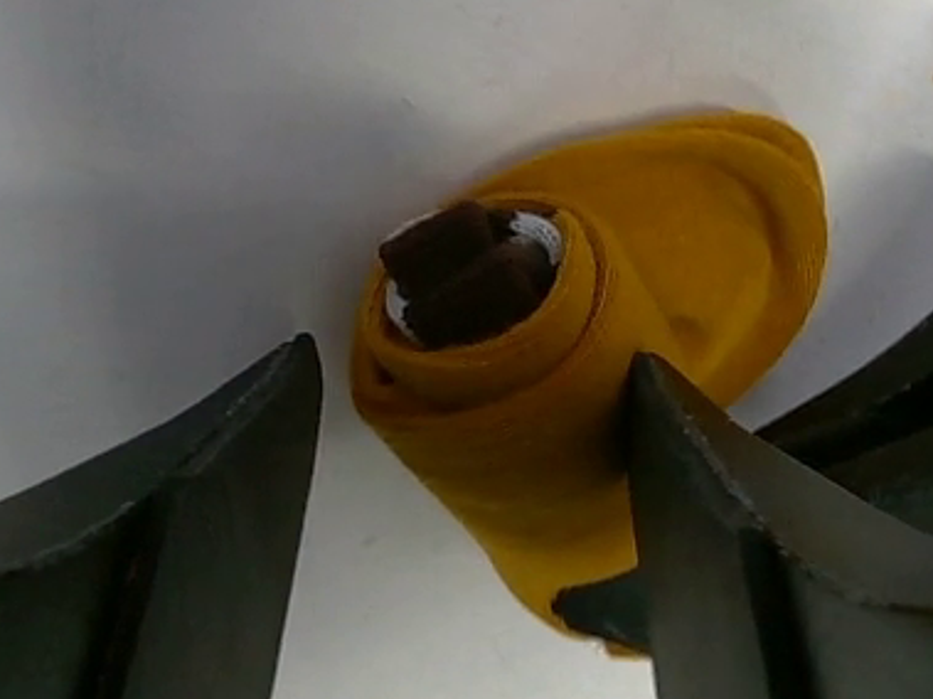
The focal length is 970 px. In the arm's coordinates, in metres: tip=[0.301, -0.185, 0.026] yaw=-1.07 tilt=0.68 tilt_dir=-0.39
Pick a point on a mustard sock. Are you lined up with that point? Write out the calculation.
Mustard sock: pixel (690, 217)
Where the gripper would land if it went straight down: (470, 369)
Error right in the picture ≈ 0.051 m
Error up in the picture ≈ 0.011 m
Picture right, in the arm's axes = (cos(yaw), sin(yaw)) = (cos(-1.07), sin(-1.07)) = (0.480, -0.877)
Picture up, in the arm's axes = (-sin(yaw), cos(yaw)) = (0.877, 0.480)
Move = error right · picture right + error up · picture up = 0.051 · (0.480, -0.877) + 0.011 · (0.877, 0.480) = (0.034, -0.039) m
Target = tip + move = (0.301, -0.185) + (0.034, -0.039) = (0.335, -0.224) m
Length of the move = √(0.034² + (-0.039)²) = 0.052 m
Lined up (within 0.02 m)? 0.052 ≥ 0.02, so no
